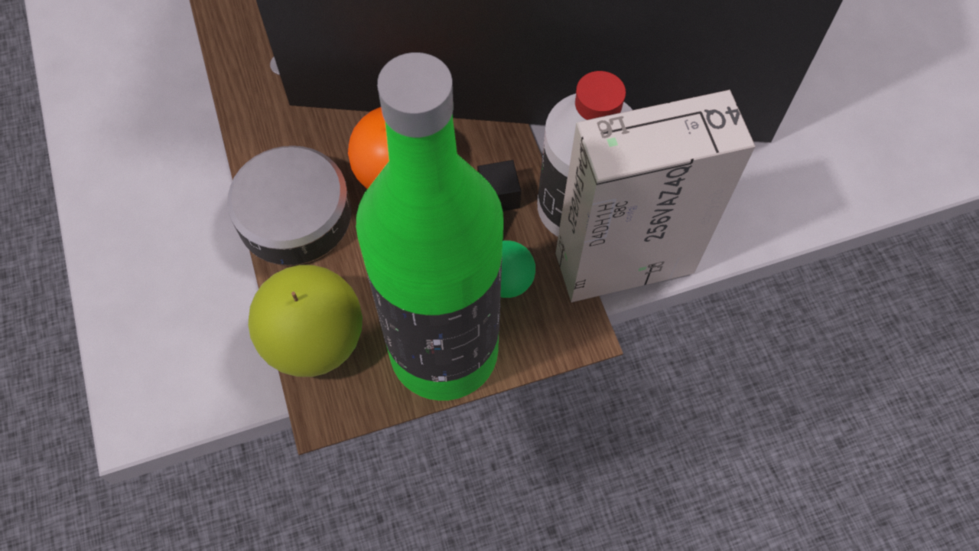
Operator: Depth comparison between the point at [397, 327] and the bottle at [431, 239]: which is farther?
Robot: The point at [397, 327].
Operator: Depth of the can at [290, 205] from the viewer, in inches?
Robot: 25.6 inches.
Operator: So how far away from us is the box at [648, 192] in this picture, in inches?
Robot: 21.1 inches.
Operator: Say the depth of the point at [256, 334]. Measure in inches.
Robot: 23.2 inches.
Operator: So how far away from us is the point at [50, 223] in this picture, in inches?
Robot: 66.8 inches.
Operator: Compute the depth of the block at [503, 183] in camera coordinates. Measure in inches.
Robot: 26.3 inches.
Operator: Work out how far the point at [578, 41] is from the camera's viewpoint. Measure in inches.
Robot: 24.8 inches.
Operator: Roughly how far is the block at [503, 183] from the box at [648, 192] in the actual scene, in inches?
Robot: 6.2 inches.
